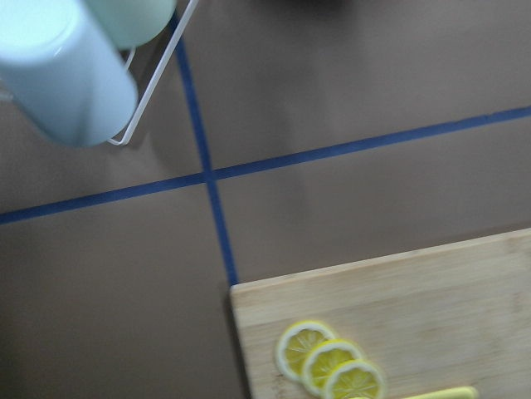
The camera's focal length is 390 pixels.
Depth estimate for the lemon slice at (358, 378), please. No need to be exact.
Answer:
Close to 35 centimeters.
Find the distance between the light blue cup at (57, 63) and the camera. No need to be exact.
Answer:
Around 20 centimeters.
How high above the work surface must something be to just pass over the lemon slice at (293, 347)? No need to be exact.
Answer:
Its top is 2 centimeters up.
